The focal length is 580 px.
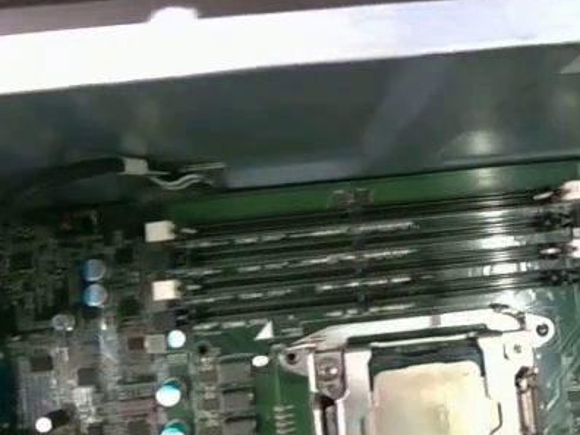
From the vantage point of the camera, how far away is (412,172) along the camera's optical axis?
21.5cm

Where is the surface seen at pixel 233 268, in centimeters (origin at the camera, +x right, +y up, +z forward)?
(-2.0, -1.9, 21.3)

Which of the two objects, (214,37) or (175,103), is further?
(175,103)

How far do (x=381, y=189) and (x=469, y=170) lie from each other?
0.03 meters

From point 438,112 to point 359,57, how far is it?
3.08 inches

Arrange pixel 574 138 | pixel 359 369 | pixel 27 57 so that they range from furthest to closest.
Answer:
pixel 359 369
pixel 574 138
pixel 27 57

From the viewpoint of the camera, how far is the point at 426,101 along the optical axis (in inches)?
5.28

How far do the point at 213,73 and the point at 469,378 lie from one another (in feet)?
0.56

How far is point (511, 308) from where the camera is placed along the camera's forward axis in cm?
21.3

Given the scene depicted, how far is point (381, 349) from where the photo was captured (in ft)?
0.69

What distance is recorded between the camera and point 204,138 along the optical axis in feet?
0.51

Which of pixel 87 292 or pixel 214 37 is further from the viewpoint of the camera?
pixel 87 292

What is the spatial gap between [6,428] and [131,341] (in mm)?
53

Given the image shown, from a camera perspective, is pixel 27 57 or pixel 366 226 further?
pixel 366 226

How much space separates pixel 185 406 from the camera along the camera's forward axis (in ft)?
0.69

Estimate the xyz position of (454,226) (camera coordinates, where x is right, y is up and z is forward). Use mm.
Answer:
(62, -3, 216)

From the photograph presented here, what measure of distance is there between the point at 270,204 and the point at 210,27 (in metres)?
0.15

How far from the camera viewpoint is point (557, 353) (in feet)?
0.70

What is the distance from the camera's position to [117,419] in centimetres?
20.8

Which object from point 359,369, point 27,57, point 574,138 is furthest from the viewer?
point 359,369

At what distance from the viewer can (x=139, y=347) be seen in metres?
0.21

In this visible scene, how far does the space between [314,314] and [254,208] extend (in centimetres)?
4.5

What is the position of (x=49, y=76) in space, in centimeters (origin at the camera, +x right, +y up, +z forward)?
(-2.8, 1.6, 6.9)
